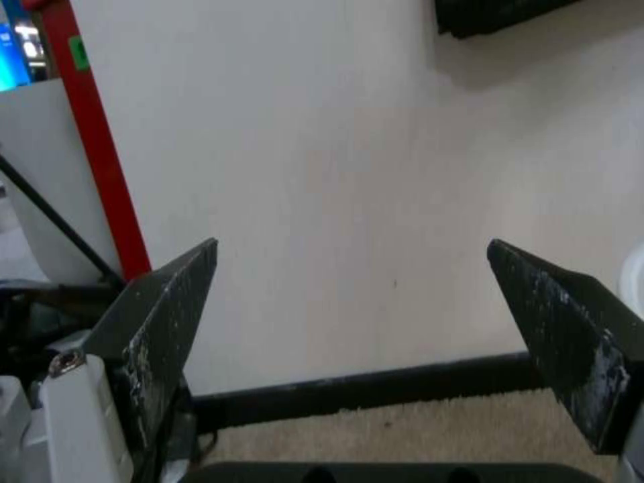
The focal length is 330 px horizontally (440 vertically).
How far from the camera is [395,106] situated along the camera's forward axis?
1.324 feet

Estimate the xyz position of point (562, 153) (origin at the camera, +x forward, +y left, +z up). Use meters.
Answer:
(0.408, -0.305, 0.086)

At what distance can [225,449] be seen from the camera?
55.0 cm

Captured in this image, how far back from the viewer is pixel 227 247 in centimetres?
47.8

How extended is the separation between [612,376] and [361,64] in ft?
1.206

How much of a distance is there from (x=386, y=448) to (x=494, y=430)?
0.519ft

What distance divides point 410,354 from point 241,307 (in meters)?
0.274

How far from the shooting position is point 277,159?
0.434 meters

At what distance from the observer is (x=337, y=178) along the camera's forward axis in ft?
1.432

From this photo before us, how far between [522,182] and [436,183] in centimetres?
11.1

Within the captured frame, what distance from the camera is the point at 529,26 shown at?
368 mm

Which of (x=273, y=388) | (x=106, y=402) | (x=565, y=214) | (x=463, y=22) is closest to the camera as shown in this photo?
(x=106, y=402)

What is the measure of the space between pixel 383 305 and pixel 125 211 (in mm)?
486

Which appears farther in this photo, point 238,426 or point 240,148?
point 238,426

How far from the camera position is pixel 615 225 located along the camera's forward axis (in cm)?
43.1

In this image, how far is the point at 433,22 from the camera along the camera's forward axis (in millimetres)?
373

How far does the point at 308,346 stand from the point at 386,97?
0.306m

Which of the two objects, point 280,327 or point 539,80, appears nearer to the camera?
point 539,80

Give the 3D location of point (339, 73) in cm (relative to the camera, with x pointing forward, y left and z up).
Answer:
(39.5, -2.2, 15.5)

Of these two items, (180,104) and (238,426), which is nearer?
(180,104)

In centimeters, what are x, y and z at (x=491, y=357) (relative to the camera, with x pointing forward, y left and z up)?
(51.2, -26.8, -13.3)

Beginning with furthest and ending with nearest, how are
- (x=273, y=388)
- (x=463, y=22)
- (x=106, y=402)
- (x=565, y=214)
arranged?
1. (x=273, y=388)
2. (x=565, y=214)
3. (x=463, y=22)
4. (x=106, y=402)

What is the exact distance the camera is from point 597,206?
0.425 m
